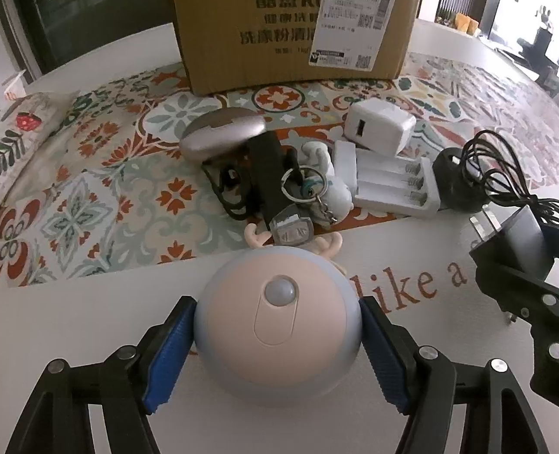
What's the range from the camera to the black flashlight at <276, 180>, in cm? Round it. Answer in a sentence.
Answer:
From the lens, the black flashlight at <276, 180> is about 14cm away.
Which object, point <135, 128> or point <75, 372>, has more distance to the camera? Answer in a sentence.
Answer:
In terms of distance to the camera, between point <135, 128> and point <75, 372> the larger belongs to point <135, 128>.
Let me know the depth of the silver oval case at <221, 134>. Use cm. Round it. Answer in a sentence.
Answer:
The depth of the silver oval case at <221, 134> is 17cm.
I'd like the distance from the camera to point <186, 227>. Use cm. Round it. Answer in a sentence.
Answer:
Point <186, 227> sits 16cm from the camera.
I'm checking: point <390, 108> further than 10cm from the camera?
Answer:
yes
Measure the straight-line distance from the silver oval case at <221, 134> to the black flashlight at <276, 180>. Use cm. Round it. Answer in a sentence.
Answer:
The silver oval case at <221, 134> and the black flashlight at <276, 180> sit about 6cm from each other.
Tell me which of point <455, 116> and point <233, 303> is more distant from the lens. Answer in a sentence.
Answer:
Of point <455, 116> and point <233, 303>, the camera is farther from point <455, 116>.
